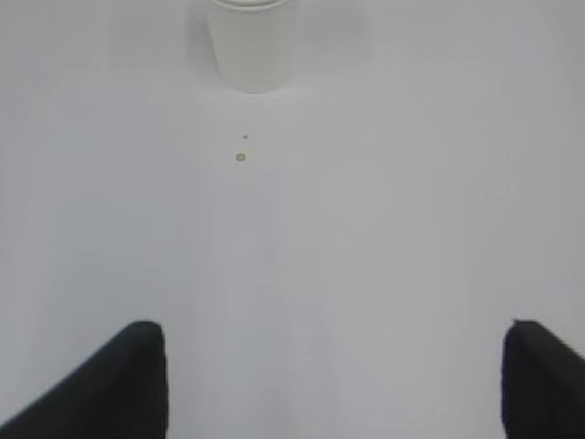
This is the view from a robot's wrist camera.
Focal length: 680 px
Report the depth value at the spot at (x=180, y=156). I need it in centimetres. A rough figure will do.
44 centimetres, roughly.

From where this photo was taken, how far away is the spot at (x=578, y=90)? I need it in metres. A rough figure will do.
The depth is 0.47 metres.

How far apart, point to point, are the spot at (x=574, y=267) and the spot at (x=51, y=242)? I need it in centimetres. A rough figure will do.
About 31 centimetres.

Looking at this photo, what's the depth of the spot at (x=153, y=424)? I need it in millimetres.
I'd estimate 114 millimetres.

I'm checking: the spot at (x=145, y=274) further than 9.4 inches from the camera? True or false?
true

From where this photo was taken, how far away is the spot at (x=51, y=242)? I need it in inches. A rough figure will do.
It's 16 inches away.

